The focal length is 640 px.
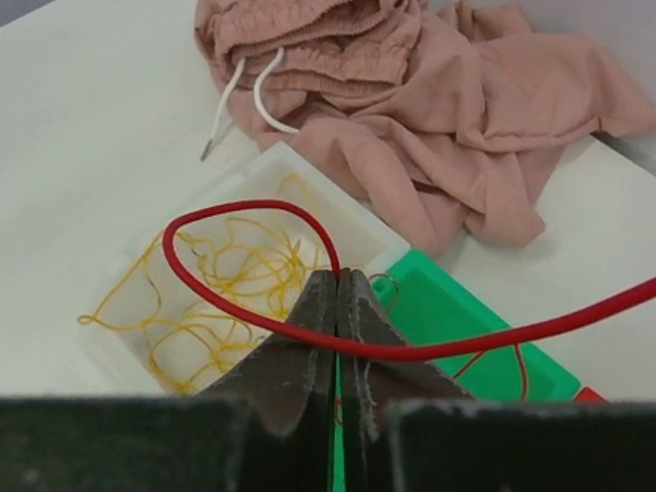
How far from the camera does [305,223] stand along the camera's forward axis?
0.450 m

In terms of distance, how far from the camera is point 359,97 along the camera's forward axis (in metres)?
0.510

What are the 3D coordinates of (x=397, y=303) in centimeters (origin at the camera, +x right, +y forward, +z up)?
(4.1, 38.2, -3.4)

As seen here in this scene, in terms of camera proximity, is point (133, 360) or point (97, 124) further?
point (97, 124)

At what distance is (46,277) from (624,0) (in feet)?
1.561

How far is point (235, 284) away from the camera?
1.437 ft

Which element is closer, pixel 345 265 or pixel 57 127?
pixel 345 265

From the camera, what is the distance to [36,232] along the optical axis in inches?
19.52

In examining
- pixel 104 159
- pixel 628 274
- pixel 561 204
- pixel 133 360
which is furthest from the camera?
pixel 104 159

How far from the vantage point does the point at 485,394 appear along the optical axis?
1.312 ft

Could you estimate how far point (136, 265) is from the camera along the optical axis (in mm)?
386

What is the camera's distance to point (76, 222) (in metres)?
0.500

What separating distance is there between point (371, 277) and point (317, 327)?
0.895 ft

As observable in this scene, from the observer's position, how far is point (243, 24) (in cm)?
51.3

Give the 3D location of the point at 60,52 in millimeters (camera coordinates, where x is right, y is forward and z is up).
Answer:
(-254, 604, 184)

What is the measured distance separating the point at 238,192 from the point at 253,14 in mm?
182

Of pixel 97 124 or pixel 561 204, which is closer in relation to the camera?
pixel 561 204

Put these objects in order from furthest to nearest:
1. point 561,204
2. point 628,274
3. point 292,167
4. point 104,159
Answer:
point 104,159 → point 561,204 → point 628,274 → point 292,167

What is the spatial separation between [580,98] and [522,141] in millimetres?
73

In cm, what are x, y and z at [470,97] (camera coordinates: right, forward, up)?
(10.4, 46.1, 10.9)

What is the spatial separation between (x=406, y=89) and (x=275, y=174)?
4.88 inches

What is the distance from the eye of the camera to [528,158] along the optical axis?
0.492 meters

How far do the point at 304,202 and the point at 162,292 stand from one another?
0.106 m
